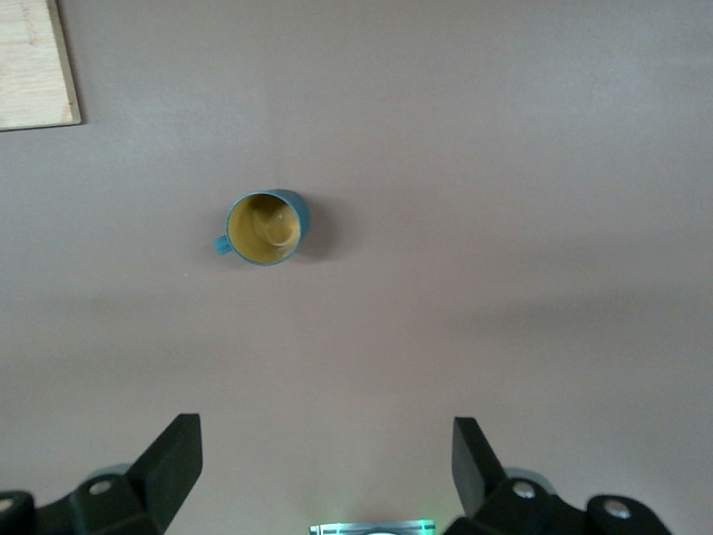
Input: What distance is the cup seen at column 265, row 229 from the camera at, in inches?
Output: Approx. 22.1 inches
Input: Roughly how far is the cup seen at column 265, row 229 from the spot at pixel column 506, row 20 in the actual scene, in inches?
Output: Approx. 15.0 inches
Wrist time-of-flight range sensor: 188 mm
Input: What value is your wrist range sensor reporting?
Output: 188 mm
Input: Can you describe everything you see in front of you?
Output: A small blue mug with a yellowish inside sits on a plain, light grey surface, its handle pointing to the left. The corner of a pale wooden board shows at the top left. Two black gripper fingers reach in from the bottom corners, with a lit greenish strip between them at the bottom edge.
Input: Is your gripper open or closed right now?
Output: It's open.
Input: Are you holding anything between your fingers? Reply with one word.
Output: No
